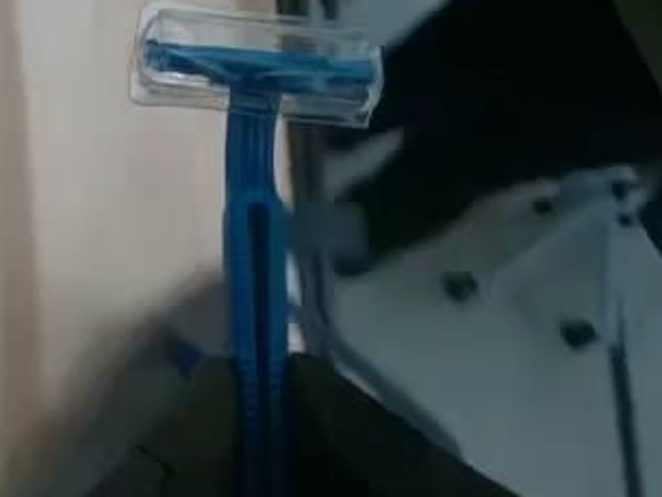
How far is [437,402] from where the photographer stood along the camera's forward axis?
1535 mm

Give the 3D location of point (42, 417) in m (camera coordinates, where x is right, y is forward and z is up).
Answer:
(-0.114, 0.262, -0.067)

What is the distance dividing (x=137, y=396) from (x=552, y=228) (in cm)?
164.1

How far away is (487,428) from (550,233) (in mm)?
505

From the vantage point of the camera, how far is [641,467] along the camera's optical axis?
73.94 inches

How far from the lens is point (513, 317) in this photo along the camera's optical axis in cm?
169.7

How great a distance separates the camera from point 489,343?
164.2 centimetres

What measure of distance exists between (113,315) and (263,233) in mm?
200

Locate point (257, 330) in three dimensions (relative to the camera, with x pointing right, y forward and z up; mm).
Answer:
(-11, 101, -12)

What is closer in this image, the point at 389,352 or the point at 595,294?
the point at 389,352

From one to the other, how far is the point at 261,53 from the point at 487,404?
62.40 inches

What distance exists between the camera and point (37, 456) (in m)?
0.258

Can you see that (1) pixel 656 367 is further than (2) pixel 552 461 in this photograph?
Yes

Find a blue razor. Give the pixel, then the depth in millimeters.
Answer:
(255, 181), 111 millimeters

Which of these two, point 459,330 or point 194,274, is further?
point 459,330

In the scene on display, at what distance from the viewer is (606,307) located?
189.6 cm

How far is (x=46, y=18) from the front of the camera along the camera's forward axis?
0.284m

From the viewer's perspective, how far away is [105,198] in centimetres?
29.3
